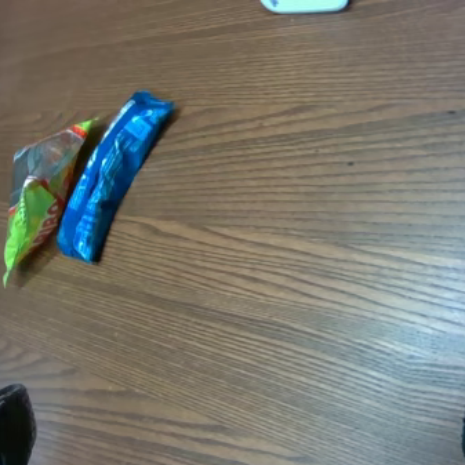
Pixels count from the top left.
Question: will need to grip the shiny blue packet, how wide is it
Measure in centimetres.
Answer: Approx. 4.6 cm.

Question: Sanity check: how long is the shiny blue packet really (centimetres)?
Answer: Approx. 18.7 cm.

